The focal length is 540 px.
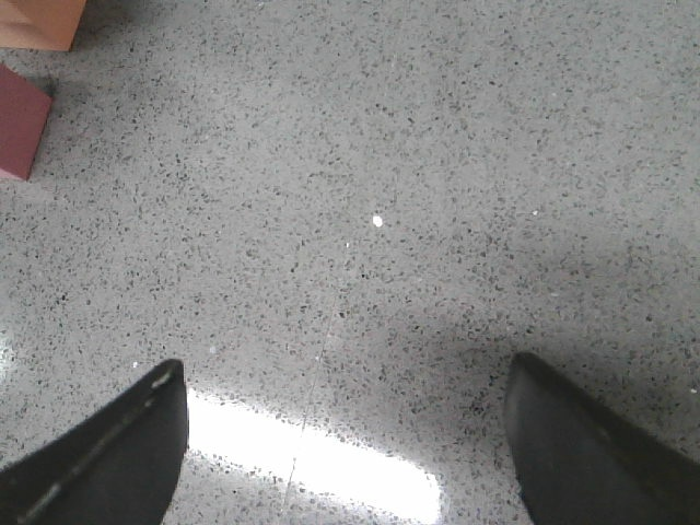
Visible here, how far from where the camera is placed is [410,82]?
0.319 meters

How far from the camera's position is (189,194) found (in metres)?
0.330

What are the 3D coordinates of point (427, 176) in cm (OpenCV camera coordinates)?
(4.5, -4.1, 30.2)

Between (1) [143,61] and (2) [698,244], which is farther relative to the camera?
(1) [143,61]

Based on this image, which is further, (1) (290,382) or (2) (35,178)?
(2) (35,178)

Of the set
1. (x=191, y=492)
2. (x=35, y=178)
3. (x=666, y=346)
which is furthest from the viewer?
(x=35, y=178)

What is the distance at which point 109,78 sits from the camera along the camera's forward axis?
0.363 m

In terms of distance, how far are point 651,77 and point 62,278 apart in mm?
357

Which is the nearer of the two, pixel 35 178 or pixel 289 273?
pixel 289 273

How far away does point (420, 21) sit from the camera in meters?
0.327

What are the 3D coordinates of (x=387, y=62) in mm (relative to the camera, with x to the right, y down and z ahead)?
(25, -112, 325)

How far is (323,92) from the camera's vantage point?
0.329 metres

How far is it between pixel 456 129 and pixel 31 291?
276 mm

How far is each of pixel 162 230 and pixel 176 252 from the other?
0.018 metres

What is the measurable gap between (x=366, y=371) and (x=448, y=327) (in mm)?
49

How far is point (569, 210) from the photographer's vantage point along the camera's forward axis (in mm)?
282

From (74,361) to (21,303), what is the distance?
0.055m

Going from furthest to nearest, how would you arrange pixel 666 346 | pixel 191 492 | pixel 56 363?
pixel 56 363, pixel 191 492, pixel 666 346

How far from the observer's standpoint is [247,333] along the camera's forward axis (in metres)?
0.301

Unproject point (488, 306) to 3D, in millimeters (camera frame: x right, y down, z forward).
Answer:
(73, 29, 279)

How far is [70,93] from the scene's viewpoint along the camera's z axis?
367mm

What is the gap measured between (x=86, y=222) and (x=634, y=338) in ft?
1.041

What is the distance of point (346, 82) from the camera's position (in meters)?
0.327
